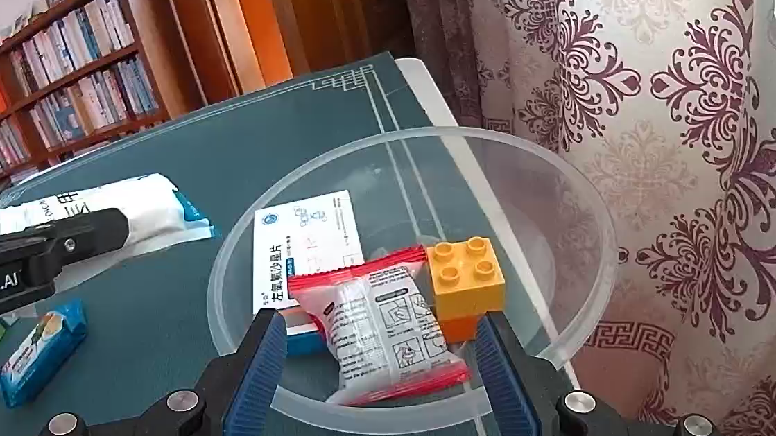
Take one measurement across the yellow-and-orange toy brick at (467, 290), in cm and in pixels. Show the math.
Physical span: about 3.3 cm
Edge pixels: (432, 296), (505, 284)
Apparent span = sqrt((505 - 432)^2 + (296 - 284)^2) = 74 px
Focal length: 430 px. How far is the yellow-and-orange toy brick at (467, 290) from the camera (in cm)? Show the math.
Depth = focal length * physical span / apparent span = 430 * 3.3 / 74 = 19.2 cm
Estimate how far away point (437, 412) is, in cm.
14.2
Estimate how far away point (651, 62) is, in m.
0.234
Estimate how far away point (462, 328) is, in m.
0.194
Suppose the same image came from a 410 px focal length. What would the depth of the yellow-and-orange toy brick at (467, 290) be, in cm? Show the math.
Depth = focal length * physical span / apparent span = 410 * 3.3 / 74 = 18.3 cm
